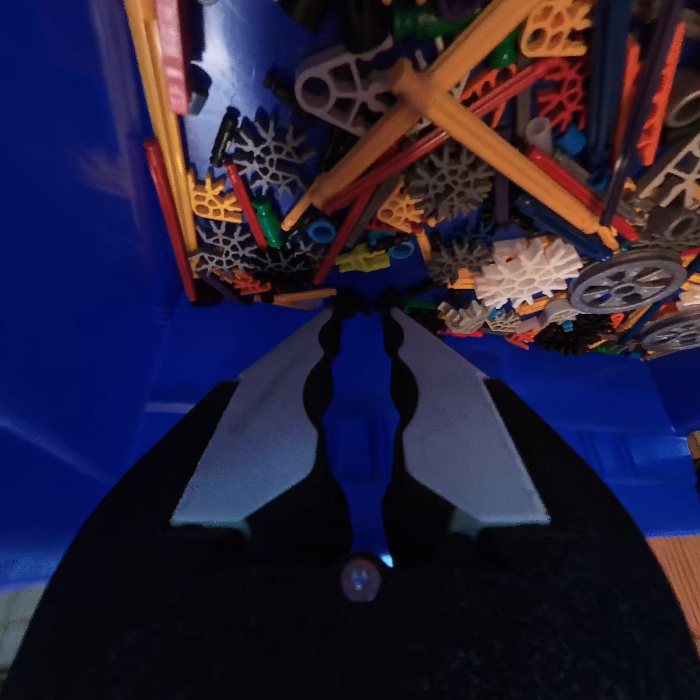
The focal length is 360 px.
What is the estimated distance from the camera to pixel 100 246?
0.274ft

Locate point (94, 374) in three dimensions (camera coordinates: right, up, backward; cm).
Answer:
(-6.3, -0.6, -9.3)

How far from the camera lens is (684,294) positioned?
144 millimetres

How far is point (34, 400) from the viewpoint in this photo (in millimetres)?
74

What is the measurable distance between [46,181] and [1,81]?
15 mm

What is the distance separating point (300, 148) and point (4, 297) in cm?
7.3

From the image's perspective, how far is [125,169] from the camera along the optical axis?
0.087 metres

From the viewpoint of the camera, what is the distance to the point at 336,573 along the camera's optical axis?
0.051 metres

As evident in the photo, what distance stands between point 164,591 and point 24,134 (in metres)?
0.071

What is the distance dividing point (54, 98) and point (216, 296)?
8.7 cm

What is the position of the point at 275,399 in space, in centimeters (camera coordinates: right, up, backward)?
(-1.8, -1.2, -9.0)

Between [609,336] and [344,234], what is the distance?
14.7 centimetres

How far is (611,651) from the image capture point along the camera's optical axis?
4.3 centimetres

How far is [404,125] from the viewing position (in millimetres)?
82

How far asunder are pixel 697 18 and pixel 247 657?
13.9 cm

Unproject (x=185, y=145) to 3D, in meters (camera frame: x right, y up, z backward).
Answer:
(-0.043, 0.054, -0.098)

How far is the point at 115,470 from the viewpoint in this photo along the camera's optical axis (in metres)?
0.109

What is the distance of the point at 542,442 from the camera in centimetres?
7.5
